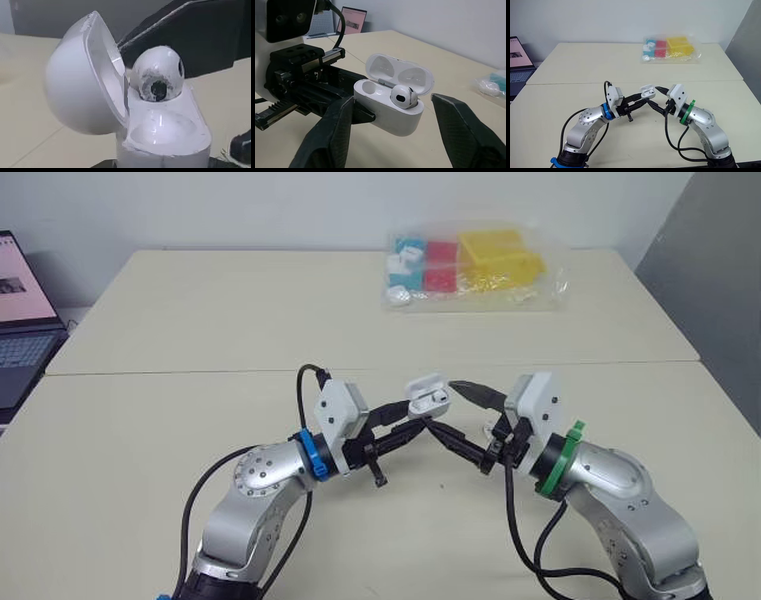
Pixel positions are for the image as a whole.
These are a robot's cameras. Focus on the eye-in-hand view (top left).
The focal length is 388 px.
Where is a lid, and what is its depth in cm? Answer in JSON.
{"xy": [81, 73], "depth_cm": 7.7}
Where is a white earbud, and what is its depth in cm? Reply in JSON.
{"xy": [155, 75], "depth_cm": 8.4}
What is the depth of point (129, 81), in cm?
9.2
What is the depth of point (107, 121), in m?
0.081
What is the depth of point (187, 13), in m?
0.113
